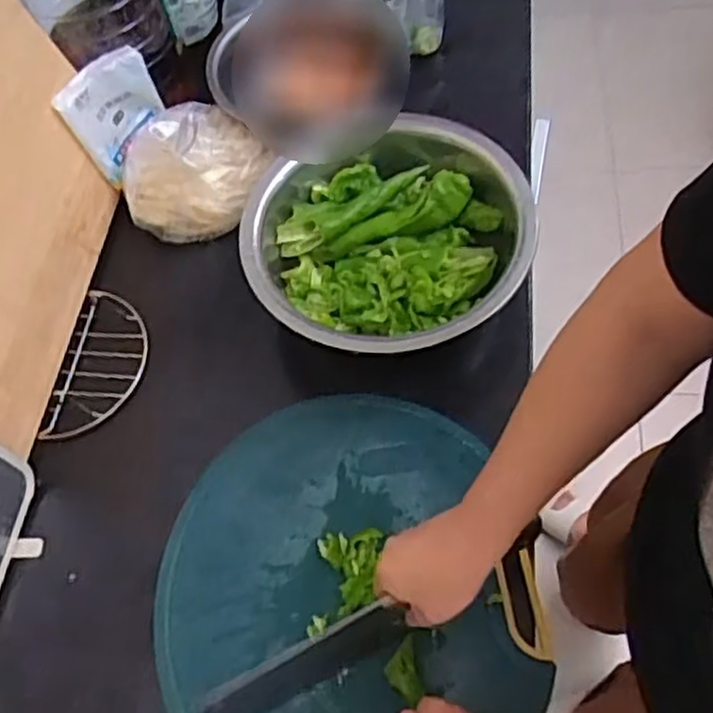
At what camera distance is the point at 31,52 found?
743 mm

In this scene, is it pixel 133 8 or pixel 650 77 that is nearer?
pixel 133 8

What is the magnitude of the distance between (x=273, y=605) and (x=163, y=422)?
0.216 metres

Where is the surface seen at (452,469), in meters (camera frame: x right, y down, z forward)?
(0.087, 0.102, 0.677)

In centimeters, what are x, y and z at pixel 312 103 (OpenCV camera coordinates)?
(-5.6, -32.5, 92.0)

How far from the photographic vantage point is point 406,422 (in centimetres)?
69.8

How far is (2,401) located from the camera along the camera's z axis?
0.684 m

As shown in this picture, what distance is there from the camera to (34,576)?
68.8 cm

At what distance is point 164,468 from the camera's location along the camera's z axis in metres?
0.720

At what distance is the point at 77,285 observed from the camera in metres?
0.812

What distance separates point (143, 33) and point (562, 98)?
1.225 metres

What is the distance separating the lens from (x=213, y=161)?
83.7 cm

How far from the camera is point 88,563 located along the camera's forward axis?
0.691 meters

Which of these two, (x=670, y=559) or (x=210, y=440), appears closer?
(x=670, y=559)

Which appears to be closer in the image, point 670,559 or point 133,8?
point 670,559

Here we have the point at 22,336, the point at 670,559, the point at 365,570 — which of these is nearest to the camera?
the point at 670,559

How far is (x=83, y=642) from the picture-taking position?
26.19 inches

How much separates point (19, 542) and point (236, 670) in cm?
24.5

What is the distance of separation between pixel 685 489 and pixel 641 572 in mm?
61

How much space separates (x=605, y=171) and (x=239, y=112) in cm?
116.7

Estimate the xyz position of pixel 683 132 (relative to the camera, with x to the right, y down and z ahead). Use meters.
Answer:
(0.775, -0.532, 1.707)

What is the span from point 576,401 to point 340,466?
11.26 inches

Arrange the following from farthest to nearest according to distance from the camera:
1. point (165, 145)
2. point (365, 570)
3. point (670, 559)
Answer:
point (165, 145) → point (365, 570) → point (670, 559)
